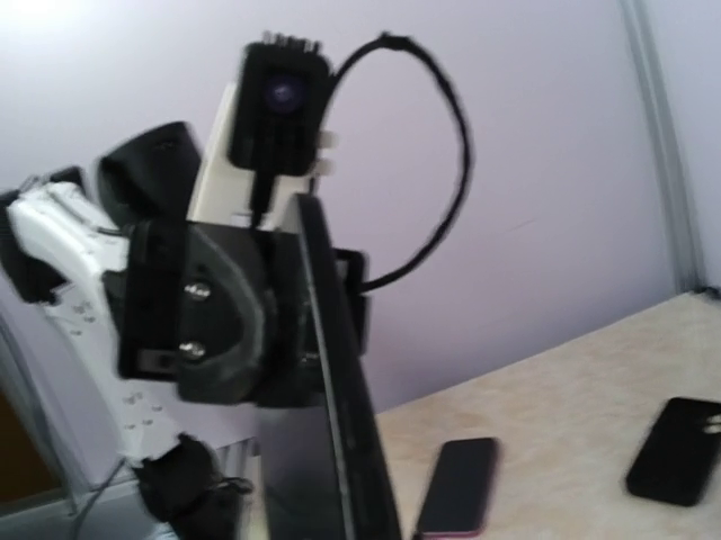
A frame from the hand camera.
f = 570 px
<question>Depth estimate for point [630, 52], please.</question>
<answer>~0.755 metres</answer>
<question>dist point [630, 52] to point [377, 369]?</question>
<answer>~0.595 metres</answer>
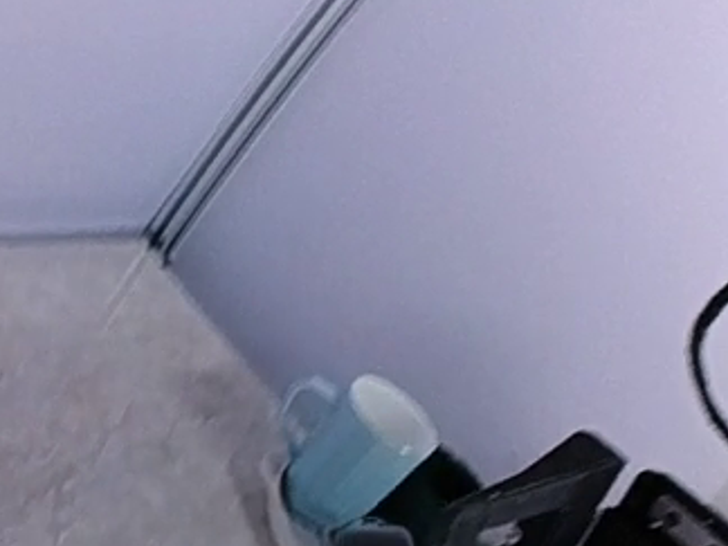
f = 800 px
<question>Depth estimate for point [315, 7], please.</question>
<answer>~0.781 metres</answer>
<question>dist point [315, 7] to point [297, 95]?</question>
<answer>~0.096 metres</answer>
